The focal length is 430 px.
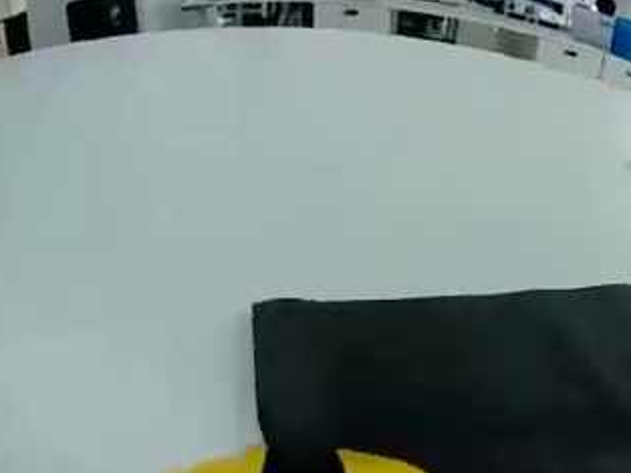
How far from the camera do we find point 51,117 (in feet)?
1.36

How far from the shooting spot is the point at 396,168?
0.970 ft

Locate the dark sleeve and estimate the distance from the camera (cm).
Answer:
(521, 387), 13.3 cm

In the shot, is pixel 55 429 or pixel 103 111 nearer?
pixel 55 429

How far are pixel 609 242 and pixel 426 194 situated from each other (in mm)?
132

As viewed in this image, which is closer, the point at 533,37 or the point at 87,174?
the point at 87,174

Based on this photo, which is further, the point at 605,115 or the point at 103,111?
the point at 605,115

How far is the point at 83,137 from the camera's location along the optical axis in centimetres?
35.1

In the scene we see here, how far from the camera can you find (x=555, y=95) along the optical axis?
0.56 m

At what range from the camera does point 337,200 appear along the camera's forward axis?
257mm

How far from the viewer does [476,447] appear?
0.12 meters

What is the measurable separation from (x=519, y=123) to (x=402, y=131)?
156 mm

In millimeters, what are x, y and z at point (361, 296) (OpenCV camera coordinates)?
(21, 27, 187)

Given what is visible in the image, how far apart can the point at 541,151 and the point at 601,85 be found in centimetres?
62.4

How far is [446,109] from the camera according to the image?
42.2cm

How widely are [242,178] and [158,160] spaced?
77 mm

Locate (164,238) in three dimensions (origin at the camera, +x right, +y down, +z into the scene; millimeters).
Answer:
(-81, 0, 220)

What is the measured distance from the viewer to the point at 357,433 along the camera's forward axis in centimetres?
12.7
